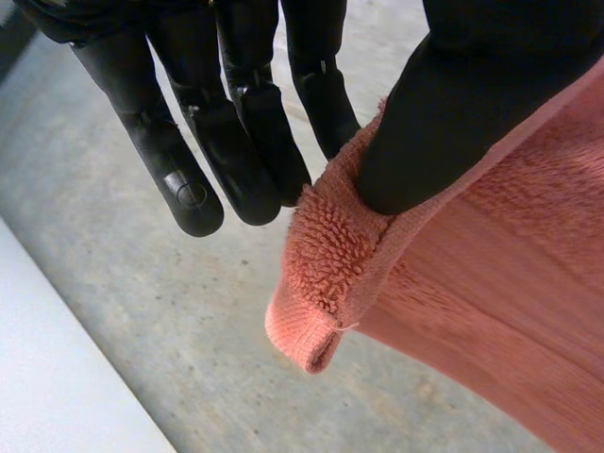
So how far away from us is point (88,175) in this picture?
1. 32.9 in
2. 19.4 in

1

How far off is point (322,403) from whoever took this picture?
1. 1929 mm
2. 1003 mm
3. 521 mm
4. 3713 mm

3

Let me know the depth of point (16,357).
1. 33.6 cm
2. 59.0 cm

2

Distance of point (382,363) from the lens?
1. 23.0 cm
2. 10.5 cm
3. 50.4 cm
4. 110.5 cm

3

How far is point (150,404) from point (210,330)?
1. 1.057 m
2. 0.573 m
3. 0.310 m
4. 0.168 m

4

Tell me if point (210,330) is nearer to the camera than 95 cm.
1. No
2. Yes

2

